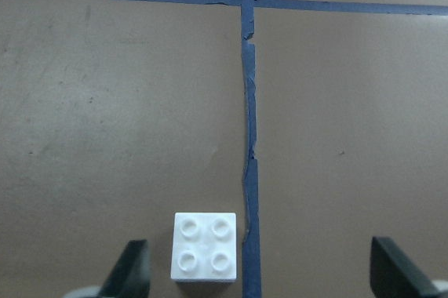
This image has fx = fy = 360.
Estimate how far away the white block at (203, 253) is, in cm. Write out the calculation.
Physical size ≈ 3.2 cm
Edge pixels: (203, 212), (203, 281)
Size in pixels = 281 - 212 = 69 px
Distance from the camera = focal length * physical size / size in pixels = 360 * 3.2 / 69 = 16.7 cm
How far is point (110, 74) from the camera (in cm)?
24.8
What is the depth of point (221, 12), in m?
0.280
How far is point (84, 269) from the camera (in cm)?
19.1
